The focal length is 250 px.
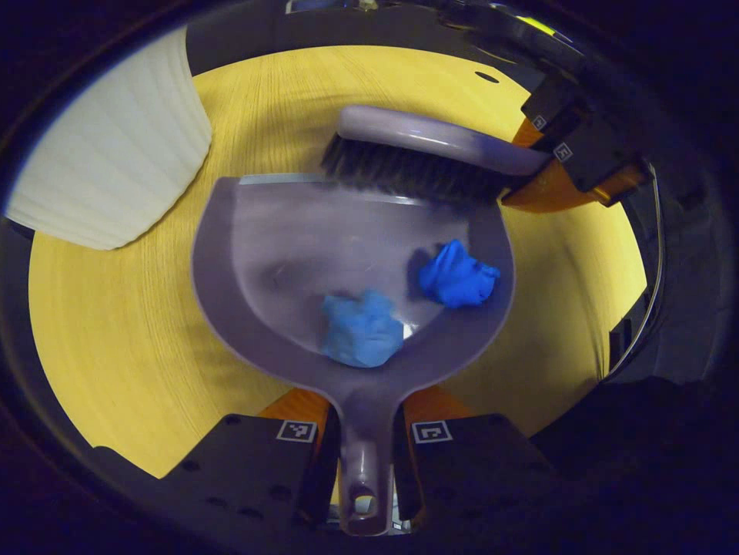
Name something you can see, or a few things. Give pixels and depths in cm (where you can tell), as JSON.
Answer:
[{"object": "dustpan", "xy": [273, 231], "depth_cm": 15.7}, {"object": "bench", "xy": [103, 324]}, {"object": "pale blue wad", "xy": [361, 329]}, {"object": "white ribbed bin", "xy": [111, 170]}, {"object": "dark blue wad", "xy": [457, 274], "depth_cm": 14.5}, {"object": "broom", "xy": [411, 165]}]

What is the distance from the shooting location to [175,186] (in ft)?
0.472

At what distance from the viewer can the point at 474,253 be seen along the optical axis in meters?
0.166

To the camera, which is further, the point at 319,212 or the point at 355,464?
the point at 319,212

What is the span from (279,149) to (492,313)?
233 mm

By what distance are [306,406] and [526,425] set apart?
0.261 metres

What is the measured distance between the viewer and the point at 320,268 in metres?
0.159

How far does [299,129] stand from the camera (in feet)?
0.658

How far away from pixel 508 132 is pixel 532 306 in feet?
0.921

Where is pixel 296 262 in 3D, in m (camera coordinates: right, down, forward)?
(-0.048, -0.011, 0.158)

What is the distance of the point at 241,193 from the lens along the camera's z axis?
155mm

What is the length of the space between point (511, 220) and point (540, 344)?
151mm

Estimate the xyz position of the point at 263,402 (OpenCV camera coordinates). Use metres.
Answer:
(-0.080, 0.108, 0.152)

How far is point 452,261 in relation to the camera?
0.147 meters

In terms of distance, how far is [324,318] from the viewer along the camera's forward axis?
0.153 m

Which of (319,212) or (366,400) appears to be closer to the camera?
(366,400)

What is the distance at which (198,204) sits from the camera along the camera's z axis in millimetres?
170
